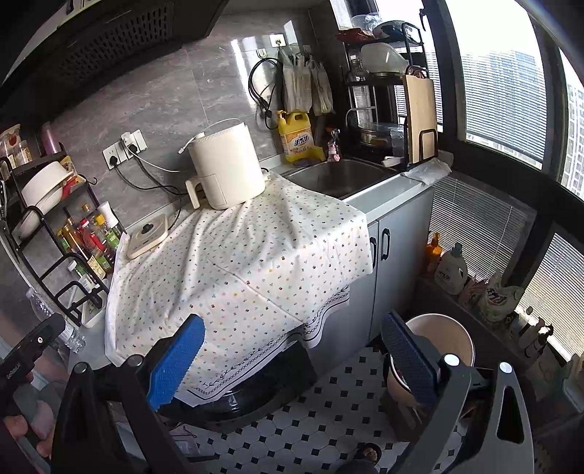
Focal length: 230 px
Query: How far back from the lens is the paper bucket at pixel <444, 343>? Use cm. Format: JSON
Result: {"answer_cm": 52.5}
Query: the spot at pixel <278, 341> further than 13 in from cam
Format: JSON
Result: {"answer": true}
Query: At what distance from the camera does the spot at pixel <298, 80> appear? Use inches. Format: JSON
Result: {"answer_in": 29.4}
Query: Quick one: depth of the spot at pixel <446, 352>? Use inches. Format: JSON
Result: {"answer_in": 20.3}
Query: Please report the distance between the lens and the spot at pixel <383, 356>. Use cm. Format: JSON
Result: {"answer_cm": 109.7}
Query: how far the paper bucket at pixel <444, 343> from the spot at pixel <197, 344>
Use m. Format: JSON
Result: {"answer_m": 0.706}
